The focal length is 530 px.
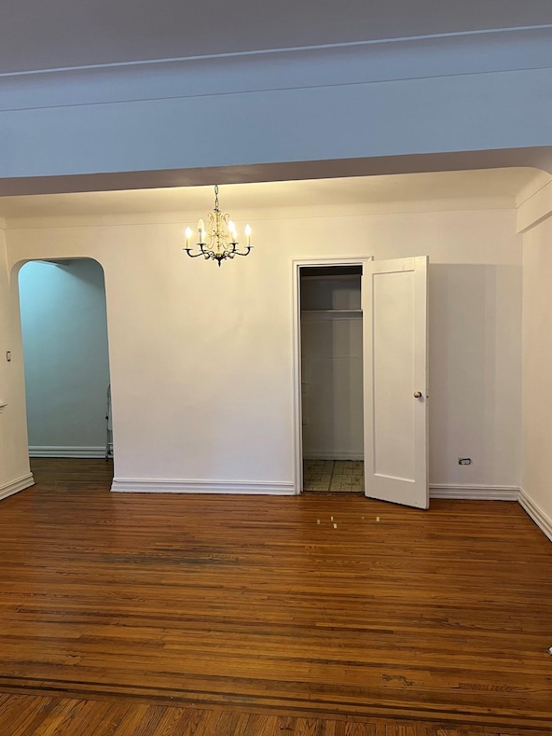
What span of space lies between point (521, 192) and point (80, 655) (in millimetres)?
4512

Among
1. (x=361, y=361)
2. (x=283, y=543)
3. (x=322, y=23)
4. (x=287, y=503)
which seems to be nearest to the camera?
(x=322, y=23)

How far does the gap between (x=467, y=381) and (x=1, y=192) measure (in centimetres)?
389

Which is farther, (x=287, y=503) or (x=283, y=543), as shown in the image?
(x=287, y=503)

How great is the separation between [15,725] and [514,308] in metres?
4.50

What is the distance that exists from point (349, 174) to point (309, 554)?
2568mm

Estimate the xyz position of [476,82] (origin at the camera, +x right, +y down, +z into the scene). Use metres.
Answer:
(0.83, -1.19, 2.21)

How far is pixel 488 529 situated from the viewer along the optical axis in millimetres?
4139

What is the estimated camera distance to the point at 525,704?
2.25 meters

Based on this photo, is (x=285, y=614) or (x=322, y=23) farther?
(x=285, y=614)

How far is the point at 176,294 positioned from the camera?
516 centimetres

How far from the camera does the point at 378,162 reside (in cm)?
239

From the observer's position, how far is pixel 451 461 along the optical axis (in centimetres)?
487

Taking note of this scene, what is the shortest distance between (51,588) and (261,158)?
114 inches

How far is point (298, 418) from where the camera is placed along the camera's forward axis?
16.7ft

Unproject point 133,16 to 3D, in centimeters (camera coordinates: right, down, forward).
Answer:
(-52, -129, 196)

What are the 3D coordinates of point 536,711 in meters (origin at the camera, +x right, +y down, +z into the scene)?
(1.09, 1.44, 2.22)

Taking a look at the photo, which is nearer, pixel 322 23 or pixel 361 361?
pixel 322 23

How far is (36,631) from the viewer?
2915 mm

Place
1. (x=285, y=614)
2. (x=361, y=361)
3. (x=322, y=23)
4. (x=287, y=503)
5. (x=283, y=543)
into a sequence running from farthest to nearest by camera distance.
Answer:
(x=361, y=361) → (x=287, y=503) → (x=283, y=543) → (x=285, y=614) → (x=322, y=23)

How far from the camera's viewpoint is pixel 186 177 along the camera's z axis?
102 inches

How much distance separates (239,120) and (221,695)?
2.56 metres

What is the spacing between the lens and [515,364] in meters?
4.70
